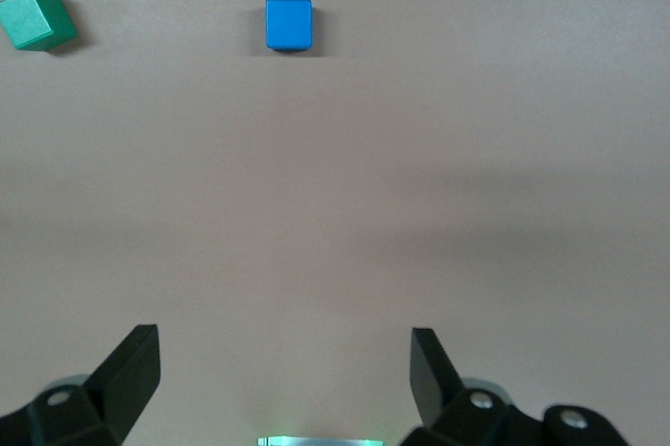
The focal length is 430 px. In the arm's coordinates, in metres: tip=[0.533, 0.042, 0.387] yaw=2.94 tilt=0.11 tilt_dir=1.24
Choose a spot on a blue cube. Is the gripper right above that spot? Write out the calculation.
Blue cube: pixel (289, 24)
Spot straight below the gripper: (311, 161)
Offset right in the picture: about -0.019 m
Offset up in the picture: about 0.157 m
Picture right, in the arm's axes = (cos(yaw), sin(yaw)) = (cos(2.94), sin(2.94)) = (-0.980, 0.200)
Picture up, in the arm's axes = (-sin(yaw), cos(yaw)) = (-0.200, -0.980)
Move = offset right * picture right + offset up * picture up = -0.019 * (-0.980, 0.200) + 0.157 * (-0.200, -0.980) = (-0.013, -0.158) m
Goal = tip + move = (0.533, 0.042) + (-0.013, -0.158) = (0.520, -0.116) m
Distance to move = sqrt((-0.013)^2 + (-0.158)^2) = 0.159 m
Lined up (within 0.02 m)? 0.159 >= 0.02, so no
